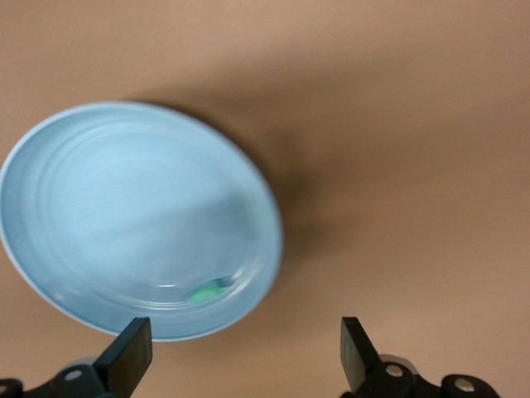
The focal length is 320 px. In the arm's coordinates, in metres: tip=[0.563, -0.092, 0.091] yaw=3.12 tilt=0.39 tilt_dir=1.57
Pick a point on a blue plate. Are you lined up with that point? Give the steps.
Blue plate: pixel (137, 213)
Spot straight below the gripper: (252, 231)
Gap right in the picture ≈ -0.087 m
Gap up in the picture ≈ 0.013 m
Picture right, in the arm's axes = (cos(yaw), sin(yaw)) = (cos(3.12), sin(3.12)) = (-1.000, 0.022)
Picture up, in the arm's axes = (-sin(yaw), cos(yaw)) = (-0.022, -1.000)
Move = gap right × picture right + gap up × picture up = -0.087 × (-1.000, 0.022) + 0.013 × (-0.022, -1.000) = (0.087, -0.015) m
New position = tip + move = (0.563, -0.092) + (0.087, -0.015) = (0.650, -0.107) m
Length of the move = √(0.087² + (-0.015)²) = 0.088 m
Lined up (within 0.02 m)? 0.088 ≥ 0.02, so no
